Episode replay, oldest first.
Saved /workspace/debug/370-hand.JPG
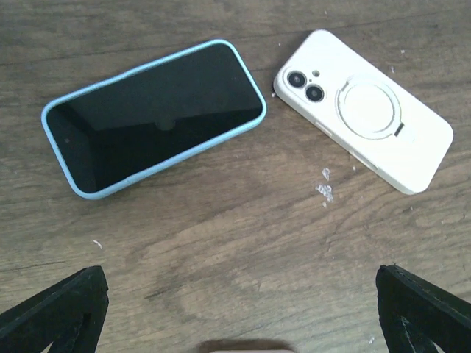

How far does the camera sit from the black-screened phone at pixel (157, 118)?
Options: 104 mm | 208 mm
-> 208 mm
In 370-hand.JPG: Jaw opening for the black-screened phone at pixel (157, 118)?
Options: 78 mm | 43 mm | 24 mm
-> 78 mm
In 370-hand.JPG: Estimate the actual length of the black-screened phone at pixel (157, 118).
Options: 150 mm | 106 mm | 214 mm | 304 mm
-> 150 mm
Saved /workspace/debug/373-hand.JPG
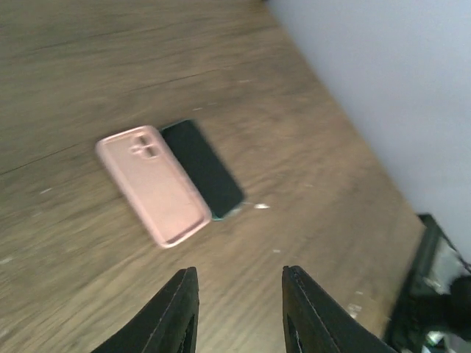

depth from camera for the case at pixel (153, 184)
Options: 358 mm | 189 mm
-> 358 mm
